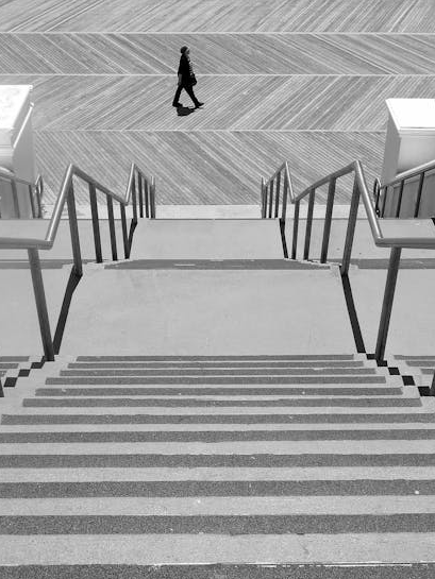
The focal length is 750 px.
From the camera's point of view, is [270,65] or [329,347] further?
[270,65]

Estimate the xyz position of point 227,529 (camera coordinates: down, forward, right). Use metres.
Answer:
(0.72, 2.24, 0.03)

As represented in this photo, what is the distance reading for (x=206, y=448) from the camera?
8.86 ft

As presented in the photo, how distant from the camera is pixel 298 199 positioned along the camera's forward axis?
7211 millimetres

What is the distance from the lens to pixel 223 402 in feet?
10.4

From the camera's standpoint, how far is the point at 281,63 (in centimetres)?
1553

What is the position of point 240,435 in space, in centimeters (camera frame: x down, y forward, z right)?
(54, 280, 9)

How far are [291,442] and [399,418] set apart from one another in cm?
54

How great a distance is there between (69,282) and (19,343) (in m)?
0.86

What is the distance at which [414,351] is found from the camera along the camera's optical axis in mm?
4338

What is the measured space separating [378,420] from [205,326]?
193 cm

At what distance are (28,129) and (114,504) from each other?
910cm

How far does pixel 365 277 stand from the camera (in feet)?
17.5

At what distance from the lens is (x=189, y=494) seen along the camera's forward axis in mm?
2422

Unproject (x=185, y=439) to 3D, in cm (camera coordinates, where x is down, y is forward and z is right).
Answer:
(55, 278, -12)

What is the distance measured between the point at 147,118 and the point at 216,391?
1089cm

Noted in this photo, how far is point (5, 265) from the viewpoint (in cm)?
582

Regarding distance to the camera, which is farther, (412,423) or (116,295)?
(116,295)

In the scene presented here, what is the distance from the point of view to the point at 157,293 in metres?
5.30

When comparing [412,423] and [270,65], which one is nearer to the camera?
[412,423]

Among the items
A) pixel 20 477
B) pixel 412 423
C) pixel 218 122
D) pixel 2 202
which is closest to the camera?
pixel 20 477

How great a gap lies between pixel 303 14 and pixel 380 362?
15744 mm

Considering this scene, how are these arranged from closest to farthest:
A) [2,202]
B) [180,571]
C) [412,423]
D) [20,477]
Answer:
1. [180,571]
2. [20,477]
3. [412,423]
4. [2,202]
